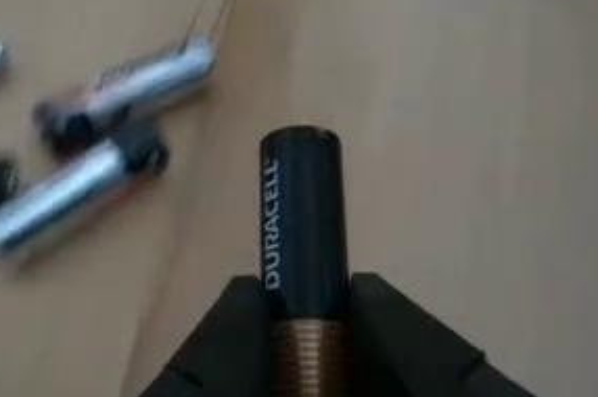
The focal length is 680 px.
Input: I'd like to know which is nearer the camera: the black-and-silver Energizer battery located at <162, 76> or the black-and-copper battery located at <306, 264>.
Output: black-and-copper battery
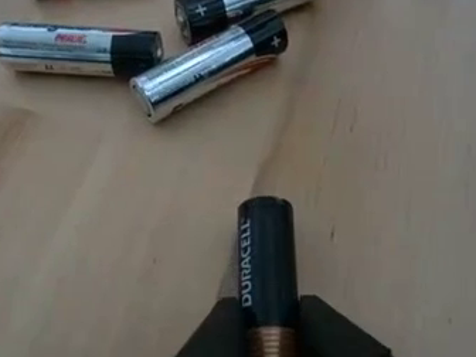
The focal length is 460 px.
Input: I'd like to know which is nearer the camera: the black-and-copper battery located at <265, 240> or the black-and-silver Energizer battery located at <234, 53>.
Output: black-and-copper battery
